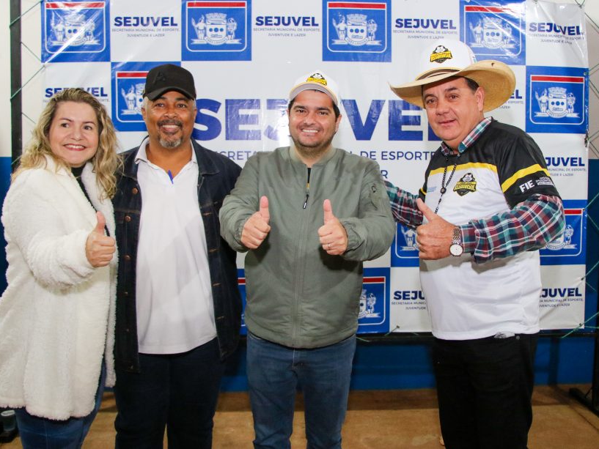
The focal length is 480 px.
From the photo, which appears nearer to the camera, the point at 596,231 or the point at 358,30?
the point at 358,30

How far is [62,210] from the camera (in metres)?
1.41

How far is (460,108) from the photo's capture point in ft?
5.61

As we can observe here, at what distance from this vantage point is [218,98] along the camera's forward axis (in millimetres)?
2649

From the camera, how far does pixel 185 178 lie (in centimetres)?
176

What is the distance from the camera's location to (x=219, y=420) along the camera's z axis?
108 inches

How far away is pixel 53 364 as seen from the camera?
53.8 inches

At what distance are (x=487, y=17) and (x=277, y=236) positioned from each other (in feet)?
6.52

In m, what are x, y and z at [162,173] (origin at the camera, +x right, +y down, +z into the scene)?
(-0.50, -0.19, 1.74)

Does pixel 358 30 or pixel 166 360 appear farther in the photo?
pixel 358 30

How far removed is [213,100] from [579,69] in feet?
6.87

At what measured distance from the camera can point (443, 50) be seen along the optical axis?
5.77ft

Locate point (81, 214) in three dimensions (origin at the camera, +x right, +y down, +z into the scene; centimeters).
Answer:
(-67, -3, 145)

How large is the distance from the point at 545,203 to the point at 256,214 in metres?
0.90

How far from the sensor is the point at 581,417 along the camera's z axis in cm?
281

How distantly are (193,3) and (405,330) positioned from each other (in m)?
2.18

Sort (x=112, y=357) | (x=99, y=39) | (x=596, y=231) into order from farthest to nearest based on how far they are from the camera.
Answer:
1. (x=596, y=231)
2. (x=99, y=39)
3. (x=112, y=357)

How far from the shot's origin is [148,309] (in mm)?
1681

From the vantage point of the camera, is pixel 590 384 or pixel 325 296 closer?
pixel 325 296

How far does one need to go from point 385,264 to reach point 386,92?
0.98 m

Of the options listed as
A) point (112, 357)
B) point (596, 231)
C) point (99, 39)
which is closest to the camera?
point (112, 357)

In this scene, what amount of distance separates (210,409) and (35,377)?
0.66m

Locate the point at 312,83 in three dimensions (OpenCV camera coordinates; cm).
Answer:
(5, -50, 169)
